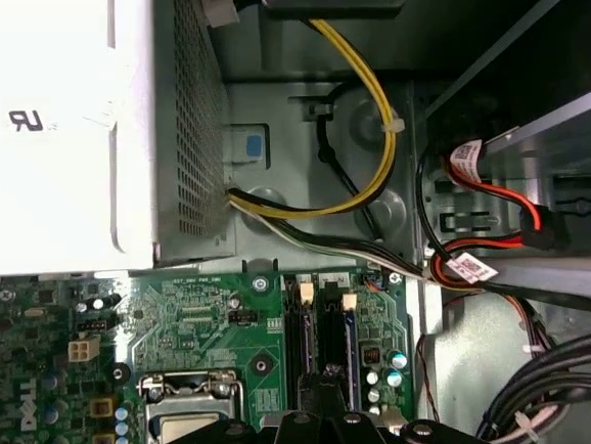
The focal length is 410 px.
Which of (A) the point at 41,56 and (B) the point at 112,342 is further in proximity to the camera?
(B) the point at 112,342

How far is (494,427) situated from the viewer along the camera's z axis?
0.174 meters

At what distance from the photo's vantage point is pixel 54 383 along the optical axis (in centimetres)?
20.0

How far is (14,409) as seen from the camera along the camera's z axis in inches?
8.09

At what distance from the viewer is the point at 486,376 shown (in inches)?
9.31

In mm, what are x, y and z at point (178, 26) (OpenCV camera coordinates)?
(-30, -50, 105)

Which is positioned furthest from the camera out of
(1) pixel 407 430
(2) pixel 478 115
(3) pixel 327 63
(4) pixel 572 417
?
(4) pixel 572 417

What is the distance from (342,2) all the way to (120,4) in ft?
0.147

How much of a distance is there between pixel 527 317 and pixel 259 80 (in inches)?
7.38

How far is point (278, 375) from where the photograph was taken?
0.703ft

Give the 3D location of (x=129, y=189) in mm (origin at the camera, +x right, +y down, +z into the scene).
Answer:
(-31, -6, 77)

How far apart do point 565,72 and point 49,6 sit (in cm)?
13.7

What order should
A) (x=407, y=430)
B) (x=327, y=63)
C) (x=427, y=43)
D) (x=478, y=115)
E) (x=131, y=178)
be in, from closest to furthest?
1. (x=131, y=178)
2. (x=407, y=430)
3. (x=478, y=115)
4. (x=427, y=43)
5. (x=327, y=63)

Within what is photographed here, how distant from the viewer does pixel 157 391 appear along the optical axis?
8.15 inches

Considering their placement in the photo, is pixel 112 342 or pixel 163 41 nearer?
pixel 163 41

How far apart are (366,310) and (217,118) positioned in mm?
125

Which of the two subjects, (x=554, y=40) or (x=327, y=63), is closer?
(x=554, y=40)

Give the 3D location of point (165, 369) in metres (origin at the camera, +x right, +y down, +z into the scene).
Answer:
(-0.069, 0.078, 0.211)

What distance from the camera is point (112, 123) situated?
77mm

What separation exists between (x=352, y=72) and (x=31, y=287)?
209 millimetres

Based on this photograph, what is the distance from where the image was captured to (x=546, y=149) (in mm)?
163

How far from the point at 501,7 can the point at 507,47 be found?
27 mm

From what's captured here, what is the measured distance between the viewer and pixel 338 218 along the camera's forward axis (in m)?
0.232
